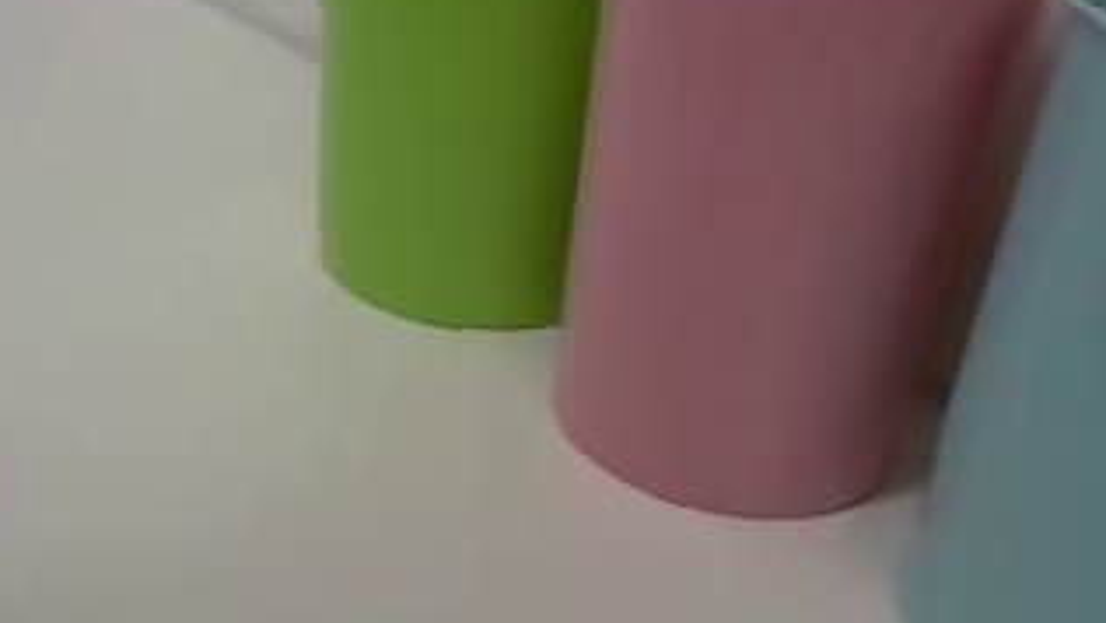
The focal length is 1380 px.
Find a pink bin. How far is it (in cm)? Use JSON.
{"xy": [789, 110], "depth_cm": 44.5}
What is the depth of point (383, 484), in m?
0.52
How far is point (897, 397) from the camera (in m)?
0.54
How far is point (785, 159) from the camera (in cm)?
45.5
